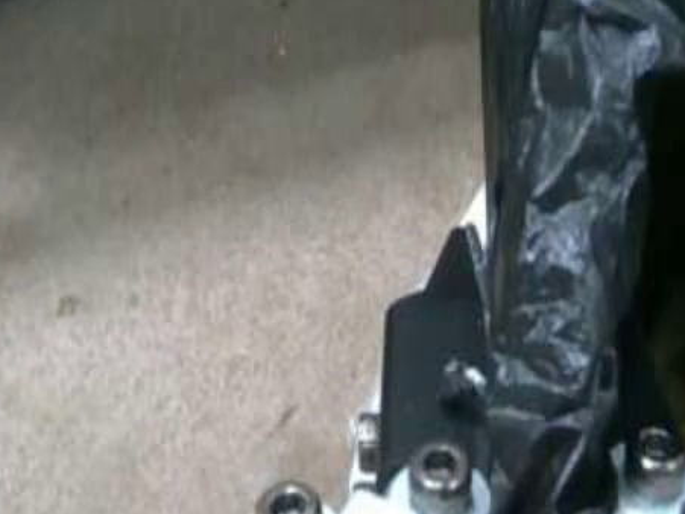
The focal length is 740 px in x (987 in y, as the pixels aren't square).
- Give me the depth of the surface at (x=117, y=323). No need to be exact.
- Looks like 51 centimeters.
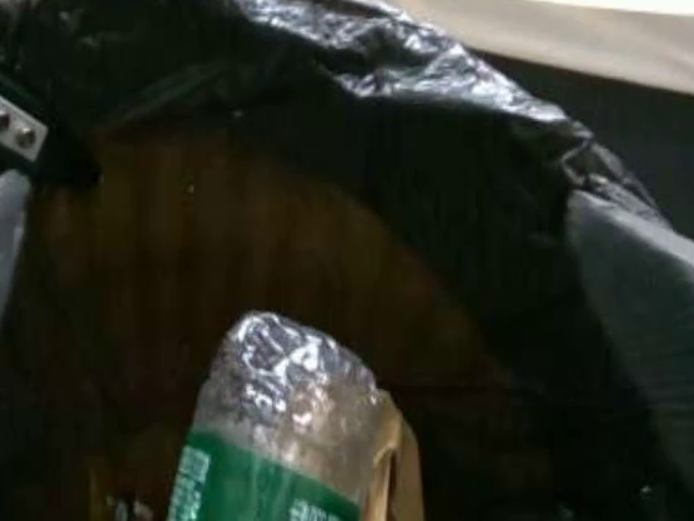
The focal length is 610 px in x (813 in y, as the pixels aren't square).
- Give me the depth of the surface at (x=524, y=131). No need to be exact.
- Looks like 17 centimeters.
